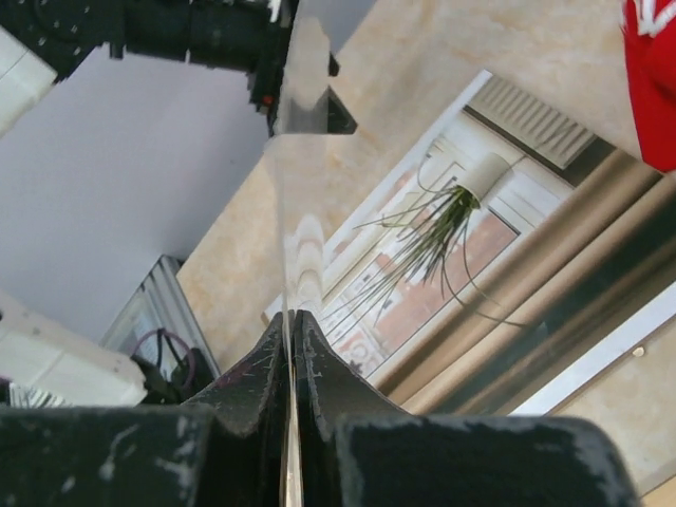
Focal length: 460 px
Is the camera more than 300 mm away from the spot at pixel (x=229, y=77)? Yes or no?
yes
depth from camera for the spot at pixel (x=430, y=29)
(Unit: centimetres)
Estimated at 58.3 cm.
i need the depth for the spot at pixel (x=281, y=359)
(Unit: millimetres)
Roughly 102 mm.
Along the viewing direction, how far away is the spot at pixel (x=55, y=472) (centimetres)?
It's about 2.9 cm away.
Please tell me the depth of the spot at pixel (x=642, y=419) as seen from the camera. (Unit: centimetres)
It's 35.6 cm away.
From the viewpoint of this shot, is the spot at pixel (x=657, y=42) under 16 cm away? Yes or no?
no
